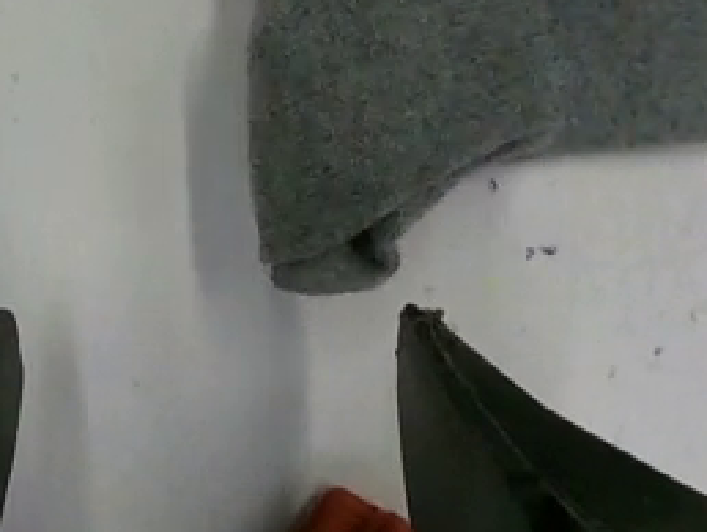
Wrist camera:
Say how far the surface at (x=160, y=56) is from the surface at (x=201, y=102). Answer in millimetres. I get 10 mm.
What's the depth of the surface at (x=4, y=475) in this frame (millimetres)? The camera is 137 mm from the surface at (x=4, y=475).
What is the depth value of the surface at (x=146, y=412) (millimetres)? I'd estimate 186 mm.
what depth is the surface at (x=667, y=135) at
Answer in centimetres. I'd say 19.5 cm.
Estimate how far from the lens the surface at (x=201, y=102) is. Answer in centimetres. 17.4 cm.
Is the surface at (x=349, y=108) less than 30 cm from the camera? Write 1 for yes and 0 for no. 1
